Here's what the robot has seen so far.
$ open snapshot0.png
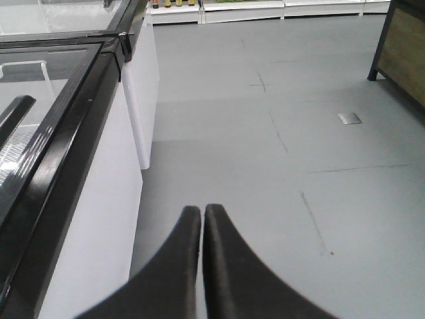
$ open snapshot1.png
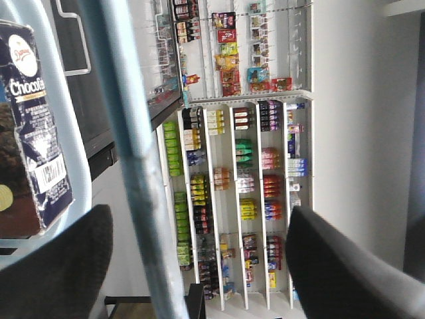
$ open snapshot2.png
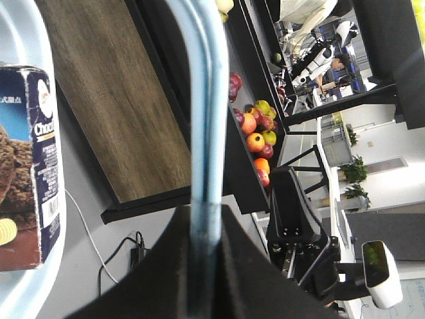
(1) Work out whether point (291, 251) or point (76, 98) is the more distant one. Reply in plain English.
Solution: Point (76, 98).
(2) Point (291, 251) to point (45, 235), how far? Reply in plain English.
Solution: Estimated: 22 cm.
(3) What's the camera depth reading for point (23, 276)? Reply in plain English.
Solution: 23 cm from the camera.
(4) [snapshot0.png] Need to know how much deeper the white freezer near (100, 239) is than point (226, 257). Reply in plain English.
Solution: 55 cm.
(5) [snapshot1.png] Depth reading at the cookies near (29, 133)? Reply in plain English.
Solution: I'd say 19 cm.
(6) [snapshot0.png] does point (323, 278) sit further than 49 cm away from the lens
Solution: yes
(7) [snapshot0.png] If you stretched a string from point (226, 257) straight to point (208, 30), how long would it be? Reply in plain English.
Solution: Looks like 352 cm.
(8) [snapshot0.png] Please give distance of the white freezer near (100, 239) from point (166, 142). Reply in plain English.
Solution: It's about 125 cm.
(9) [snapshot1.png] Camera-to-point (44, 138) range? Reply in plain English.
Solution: Looks like 20 cm.
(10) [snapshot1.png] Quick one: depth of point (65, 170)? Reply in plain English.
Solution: Its depth is about 22 cm.
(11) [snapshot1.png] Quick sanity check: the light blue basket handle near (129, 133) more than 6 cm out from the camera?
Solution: yes
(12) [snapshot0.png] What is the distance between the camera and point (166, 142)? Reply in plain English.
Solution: Roughly 187 cm from the viewpoint.
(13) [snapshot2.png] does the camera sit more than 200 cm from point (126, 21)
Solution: no
